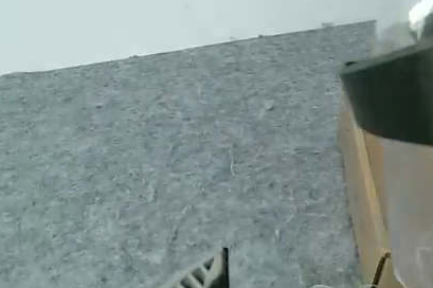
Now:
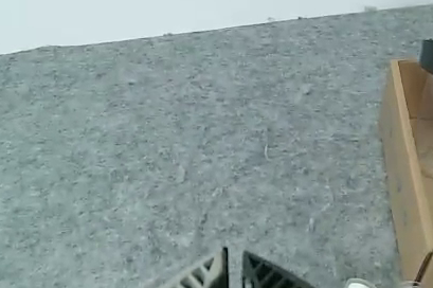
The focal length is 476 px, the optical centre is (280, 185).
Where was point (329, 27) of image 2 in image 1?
[290, 43]
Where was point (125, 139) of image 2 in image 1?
[95, 161]
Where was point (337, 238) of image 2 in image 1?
[301, 247]
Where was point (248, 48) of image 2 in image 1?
[212, 67]
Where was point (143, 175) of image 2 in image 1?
[114, 196]
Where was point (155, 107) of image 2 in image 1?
[123, 129]
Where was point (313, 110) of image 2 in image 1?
[276, 125]
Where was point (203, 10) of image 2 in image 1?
[167, 31]
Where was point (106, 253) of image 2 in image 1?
[80, 274]
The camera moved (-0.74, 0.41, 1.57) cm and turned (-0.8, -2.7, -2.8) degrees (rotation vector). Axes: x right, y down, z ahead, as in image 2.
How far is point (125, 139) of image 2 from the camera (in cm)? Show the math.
In image 1: (95, 161)
Lens distortion: small
With the camera's turn undone = (95, 161) rotated by (0.8, 2.7, 2.8) degrees = (122, 146)
Shift in y = 146 - 139 = 7 px, too small to triangulate
Estimated depth ≈ 31.7 cm
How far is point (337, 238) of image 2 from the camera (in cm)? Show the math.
In image 1: (301, 247)
Lens distortion: small
With the camera's turn undone = (301, 247) rotated by (0.8, 2.7, 2.8) degrees = (321, 242)
Shift in x = 321 - 337 = -16 px
Pixels from centre = 321 - 280 = 41 px
Depth = (focal length * move right - pixels from centre * move ahead) / shift = (476 * (-0.74) - 41 * 1.57) / (-16) = (-352.24 - 64.37) / (-16) = -416.61 / (-16) = 26.0 cm
